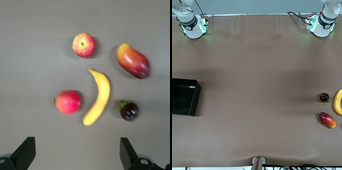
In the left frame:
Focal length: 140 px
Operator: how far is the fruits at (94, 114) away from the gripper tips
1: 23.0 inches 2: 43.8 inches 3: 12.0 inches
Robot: 3
